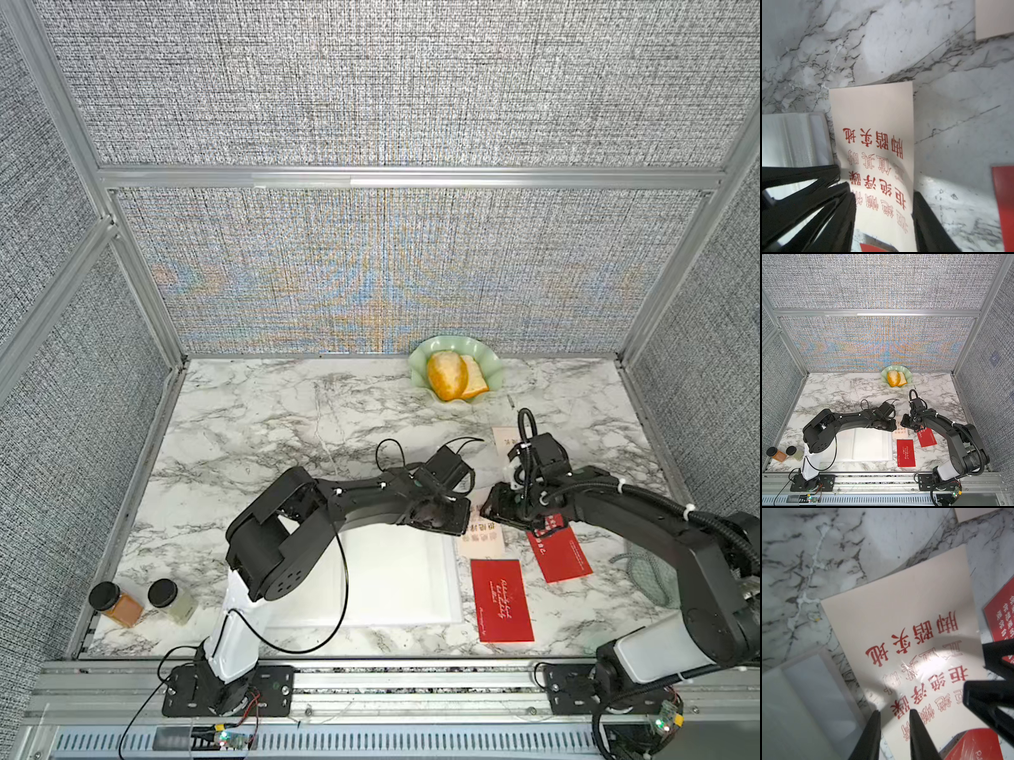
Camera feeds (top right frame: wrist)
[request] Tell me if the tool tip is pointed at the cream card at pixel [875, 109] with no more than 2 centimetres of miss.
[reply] no
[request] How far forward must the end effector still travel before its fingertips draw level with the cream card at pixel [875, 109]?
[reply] 1.9 inches
